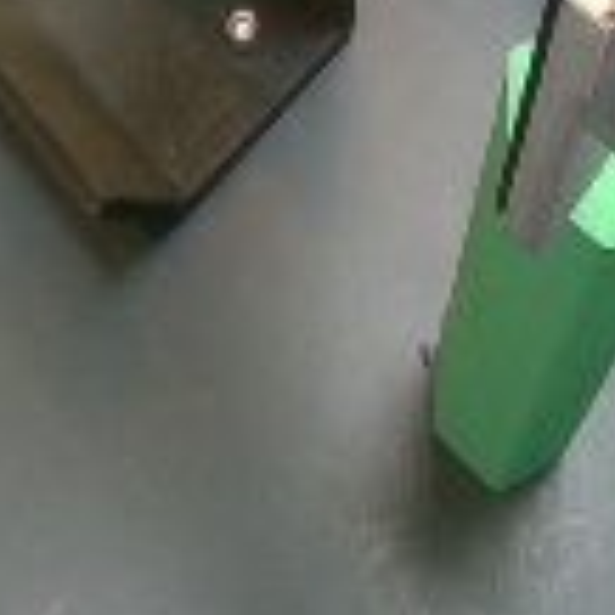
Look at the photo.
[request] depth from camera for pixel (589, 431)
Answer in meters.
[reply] 0.252
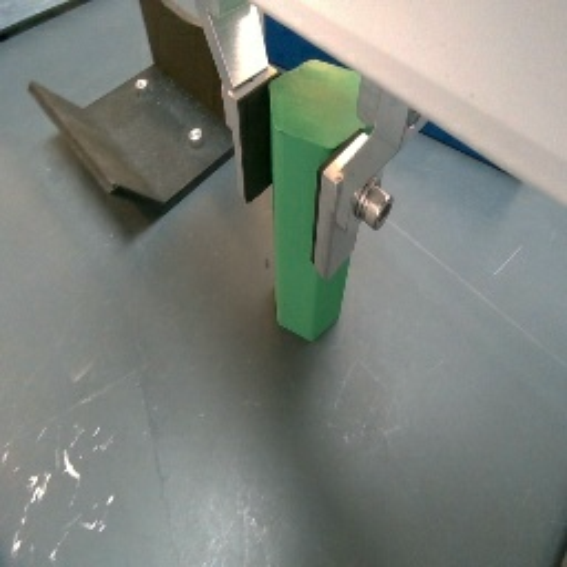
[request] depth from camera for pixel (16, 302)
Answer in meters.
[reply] 0.209
